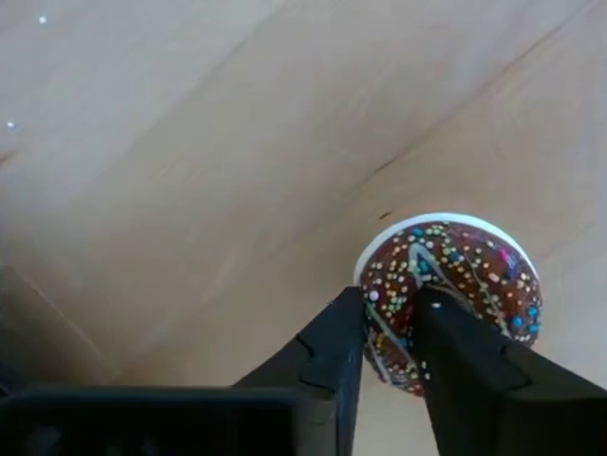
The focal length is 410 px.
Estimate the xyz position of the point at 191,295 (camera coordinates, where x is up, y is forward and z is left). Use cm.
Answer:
(-1.9, 12.0, 3.2)

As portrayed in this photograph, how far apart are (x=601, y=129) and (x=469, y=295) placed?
0.195ft

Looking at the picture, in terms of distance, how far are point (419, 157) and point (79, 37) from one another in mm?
92

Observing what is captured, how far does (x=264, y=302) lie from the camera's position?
11.9 cm

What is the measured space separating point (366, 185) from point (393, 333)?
0.04m

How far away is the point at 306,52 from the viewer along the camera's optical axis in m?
0.10

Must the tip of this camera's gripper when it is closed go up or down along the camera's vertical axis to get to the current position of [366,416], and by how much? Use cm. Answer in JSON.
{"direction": "down", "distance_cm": 3.8}

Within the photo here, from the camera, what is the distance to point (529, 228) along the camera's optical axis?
110 millimetres

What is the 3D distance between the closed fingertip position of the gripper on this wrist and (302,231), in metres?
0.03

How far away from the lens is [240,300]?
12.0 cm

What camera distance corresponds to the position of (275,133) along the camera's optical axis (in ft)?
0.36

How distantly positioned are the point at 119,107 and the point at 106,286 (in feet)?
0.16

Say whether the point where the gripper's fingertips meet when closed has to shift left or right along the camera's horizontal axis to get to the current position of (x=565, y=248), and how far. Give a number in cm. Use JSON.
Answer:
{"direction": "right", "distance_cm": 5.6}

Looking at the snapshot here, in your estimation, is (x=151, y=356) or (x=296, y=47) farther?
(x=151, y=356)

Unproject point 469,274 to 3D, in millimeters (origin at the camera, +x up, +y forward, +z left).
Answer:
(-11, 93, -39)

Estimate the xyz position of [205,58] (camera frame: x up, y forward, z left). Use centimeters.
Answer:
(4.3, 10.6, 2.5)

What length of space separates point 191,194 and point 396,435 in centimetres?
9.6

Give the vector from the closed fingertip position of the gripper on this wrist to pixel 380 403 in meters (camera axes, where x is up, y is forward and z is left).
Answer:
(-0.033, 0.015, -0.004)

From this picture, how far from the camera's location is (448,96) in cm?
10.4

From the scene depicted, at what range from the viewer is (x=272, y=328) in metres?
0.12

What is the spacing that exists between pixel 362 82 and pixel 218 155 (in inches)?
1.67

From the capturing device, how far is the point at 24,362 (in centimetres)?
12.9

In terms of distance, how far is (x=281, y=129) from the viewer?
0.357ft
